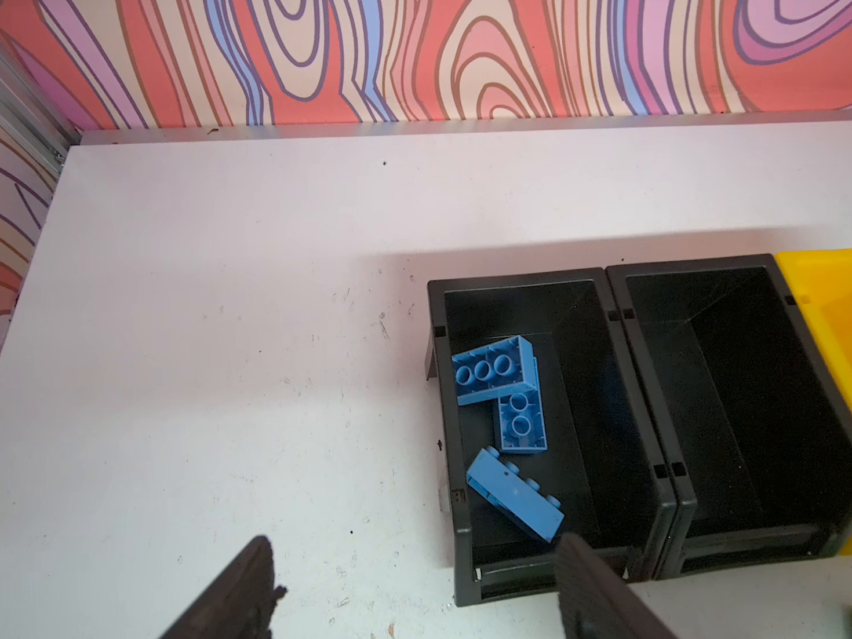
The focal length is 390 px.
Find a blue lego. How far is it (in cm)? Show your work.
Location: (495, 481)
Edge pixels: (502, 511), (529, 478)
Size in pixels = sqrt((529 - 502)**2 + (511 - 478)**2) = 43 px
Actual size ~ 2.6 cm
Depth = focal length * actual size / size in pixels = 390 * 2.6 / 43 = 23.6 cm
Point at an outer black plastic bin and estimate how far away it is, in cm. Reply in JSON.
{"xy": [777, 476], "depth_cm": 26.8}
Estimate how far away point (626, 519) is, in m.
0.239
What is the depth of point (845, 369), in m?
0.239
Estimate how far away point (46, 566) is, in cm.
26.0
